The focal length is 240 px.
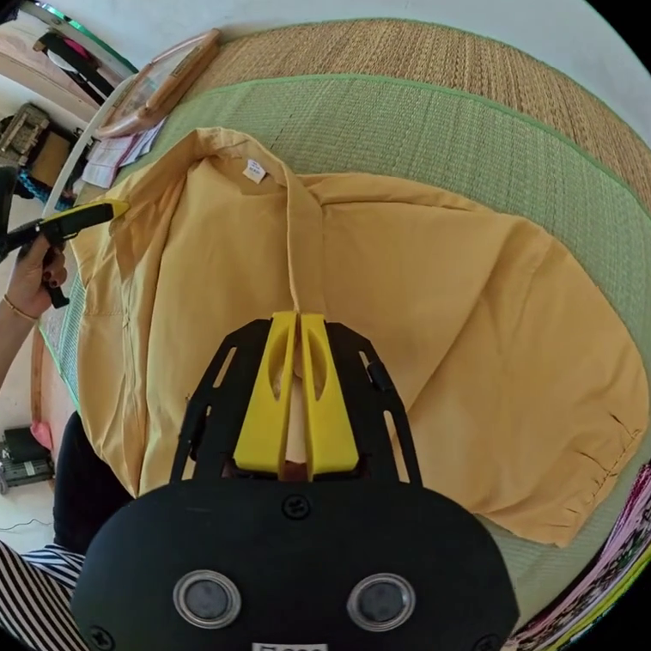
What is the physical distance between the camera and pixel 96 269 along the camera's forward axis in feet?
0.923

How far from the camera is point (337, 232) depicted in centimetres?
19.0

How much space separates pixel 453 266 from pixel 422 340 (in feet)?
0.194

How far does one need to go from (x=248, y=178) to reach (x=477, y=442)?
1.028 feet

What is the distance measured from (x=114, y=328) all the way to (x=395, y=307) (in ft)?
1.232

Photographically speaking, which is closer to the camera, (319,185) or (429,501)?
(429,501)

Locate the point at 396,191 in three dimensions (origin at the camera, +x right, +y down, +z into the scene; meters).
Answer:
(0.061, -0.109, 0.177)

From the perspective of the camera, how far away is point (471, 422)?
0.154 m

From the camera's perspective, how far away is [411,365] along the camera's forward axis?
166mm

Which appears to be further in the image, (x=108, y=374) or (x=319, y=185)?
(x=108, y=374)

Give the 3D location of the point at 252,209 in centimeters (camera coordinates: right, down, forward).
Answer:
(-6.4, -10.6, 19.7)

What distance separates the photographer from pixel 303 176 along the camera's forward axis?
7.97 inches

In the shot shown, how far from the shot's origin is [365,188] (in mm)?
183

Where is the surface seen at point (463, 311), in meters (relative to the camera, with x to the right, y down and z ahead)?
(0.099, -0.010, 0.157)

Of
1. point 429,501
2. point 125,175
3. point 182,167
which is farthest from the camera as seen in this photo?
point 125,175

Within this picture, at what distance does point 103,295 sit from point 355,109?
1.455 ft

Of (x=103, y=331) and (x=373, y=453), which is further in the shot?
(x=103, y=331)

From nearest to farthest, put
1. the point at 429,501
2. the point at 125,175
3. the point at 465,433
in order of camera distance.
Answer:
1. the point at 429,501
2. the point at 465,433
3. the point at 125,175

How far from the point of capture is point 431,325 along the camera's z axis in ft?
0.541

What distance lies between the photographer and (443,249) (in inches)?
6.51

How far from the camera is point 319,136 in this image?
0.700 ft

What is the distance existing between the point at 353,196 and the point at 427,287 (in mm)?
97

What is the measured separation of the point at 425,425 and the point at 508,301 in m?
0.113
